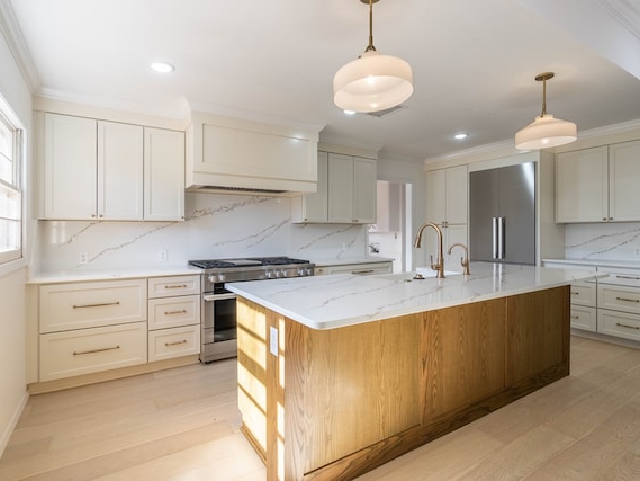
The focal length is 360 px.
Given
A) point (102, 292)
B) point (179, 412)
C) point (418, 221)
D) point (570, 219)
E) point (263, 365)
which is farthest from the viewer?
point (418, 221)

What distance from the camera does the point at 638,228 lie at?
13.6 ft

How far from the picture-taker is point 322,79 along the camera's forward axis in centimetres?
267

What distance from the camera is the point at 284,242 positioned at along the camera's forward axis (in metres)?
4.34

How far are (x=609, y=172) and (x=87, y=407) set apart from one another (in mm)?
5445

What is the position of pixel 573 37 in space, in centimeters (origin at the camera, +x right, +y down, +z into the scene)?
(148, -119, 214)

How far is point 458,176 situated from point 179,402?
15.0 ft

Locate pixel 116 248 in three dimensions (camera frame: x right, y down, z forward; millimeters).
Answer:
(-1952, 76, 3353)

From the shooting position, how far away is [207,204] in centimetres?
379

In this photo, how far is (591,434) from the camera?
2.15 m

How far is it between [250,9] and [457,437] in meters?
2.63

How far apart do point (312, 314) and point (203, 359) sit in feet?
7.41

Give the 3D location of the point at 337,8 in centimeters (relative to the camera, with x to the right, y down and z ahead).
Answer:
(9, -120, 186)

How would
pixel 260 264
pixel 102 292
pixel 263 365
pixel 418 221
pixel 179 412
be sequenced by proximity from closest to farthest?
pixel 263 365 < pixel 179 412 < pixel 102 292 < pixel 260 264 < pixel 418 221

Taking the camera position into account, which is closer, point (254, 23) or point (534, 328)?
point (254, 23)

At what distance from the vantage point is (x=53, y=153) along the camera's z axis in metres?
2.83

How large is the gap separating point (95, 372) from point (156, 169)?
180 cm

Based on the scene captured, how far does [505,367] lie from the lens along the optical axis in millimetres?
2444

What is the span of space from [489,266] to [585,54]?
66.0 inches

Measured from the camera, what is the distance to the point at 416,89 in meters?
2.89

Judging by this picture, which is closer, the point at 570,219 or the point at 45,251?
the point at 45,251

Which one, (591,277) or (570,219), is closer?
(591,277)

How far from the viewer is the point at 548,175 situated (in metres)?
4.41
